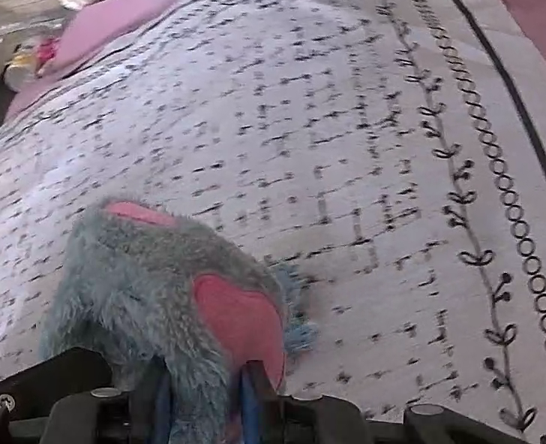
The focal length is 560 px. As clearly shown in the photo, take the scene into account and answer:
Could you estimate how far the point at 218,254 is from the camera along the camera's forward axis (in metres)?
0.150

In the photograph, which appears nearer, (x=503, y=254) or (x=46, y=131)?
(x=503, y=254)

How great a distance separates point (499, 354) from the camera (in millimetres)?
256

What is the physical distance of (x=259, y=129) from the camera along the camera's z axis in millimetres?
428

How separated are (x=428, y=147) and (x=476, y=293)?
0.104 metres

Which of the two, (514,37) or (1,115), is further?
(1,115)

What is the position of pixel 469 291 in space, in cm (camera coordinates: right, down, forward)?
(10.4, 3.6, 28.1)

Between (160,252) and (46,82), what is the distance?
744 mm

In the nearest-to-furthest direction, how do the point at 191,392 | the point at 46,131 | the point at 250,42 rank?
the point at 191,392, the point at 250,42, the point at 46,131

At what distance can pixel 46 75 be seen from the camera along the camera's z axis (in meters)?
0.819

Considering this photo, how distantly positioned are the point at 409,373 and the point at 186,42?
0.431 metres

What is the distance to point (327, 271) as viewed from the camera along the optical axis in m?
0.331

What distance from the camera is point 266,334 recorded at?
0.463 feet

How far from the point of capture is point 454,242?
0.985 feet

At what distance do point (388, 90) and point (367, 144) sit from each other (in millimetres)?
50

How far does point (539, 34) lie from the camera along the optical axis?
34.4cm

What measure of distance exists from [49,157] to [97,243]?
0.514 meters

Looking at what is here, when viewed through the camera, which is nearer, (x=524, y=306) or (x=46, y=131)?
(x=524, y=306)

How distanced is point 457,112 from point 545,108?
0.195 ft

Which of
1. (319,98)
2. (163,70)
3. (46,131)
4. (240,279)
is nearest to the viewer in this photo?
(240,279)

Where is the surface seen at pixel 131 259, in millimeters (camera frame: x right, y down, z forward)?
(-37, 10, 145)

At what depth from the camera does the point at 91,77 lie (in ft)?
2.166

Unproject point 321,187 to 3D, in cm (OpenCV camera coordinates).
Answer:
(3.2, -2.3, 36.7)
